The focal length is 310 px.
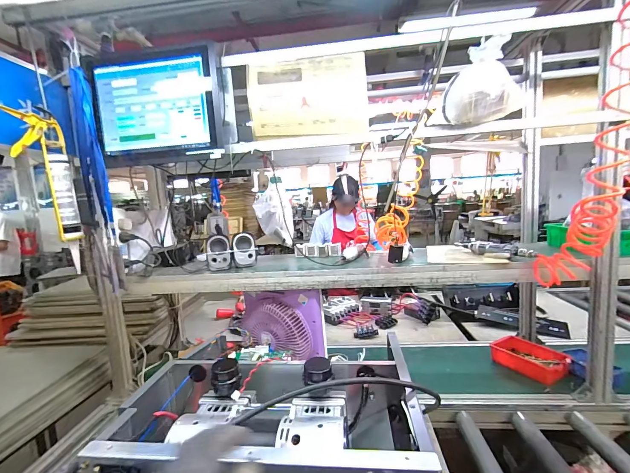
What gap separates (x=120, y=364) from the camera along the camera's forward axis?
3.253 feet

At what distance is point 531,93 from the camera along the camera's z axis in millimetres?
1119

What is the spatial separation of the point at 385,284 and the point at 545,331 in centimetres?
87.3

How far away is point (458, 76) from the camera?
0.76 m

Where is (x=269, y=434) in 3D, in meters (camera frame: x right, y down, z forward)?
(-0.071, 0.306, 0.473)

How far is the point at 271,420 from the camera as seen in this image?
49.9cm

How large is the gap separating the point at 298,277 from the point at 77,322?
1176 millimetres

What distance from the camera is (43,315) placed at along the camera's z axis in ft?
4.61

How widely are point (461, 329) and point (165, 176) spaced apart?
150.2 cm

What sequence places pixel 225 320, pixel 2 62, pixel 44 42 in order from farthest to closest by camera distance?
pixel 225 320 > pixel 44 42 > pixel 2 62

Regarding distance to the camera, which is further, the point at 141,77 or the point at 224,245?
the point at 224,245

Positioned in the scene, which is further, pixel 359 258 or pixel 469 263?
pixel 359 258

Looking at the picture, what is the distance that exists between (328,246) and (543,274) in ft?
2.15

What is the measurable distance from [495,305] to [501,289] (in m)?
0.08

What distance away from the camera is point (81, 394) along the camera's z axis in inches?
42.91

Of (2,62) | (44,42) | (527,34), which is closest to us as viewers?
(2,62)

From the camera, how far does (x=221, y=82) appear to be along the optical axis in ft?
2.66

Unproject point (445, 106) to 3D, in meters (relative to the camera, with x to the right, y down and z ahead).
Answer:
(0.329, -0.328, 0.772)

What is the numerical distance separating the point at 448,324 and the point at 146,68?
154.1cm

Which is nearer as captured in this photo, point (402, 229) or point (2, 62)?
point (2, 62)

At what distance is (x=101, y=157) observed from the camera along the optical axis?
0.79 metres

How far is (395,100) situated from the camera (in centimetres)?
134.7

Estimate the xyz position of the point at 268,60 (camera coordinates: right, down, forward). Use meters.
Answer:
(-0.126, -0.472, 0.824)
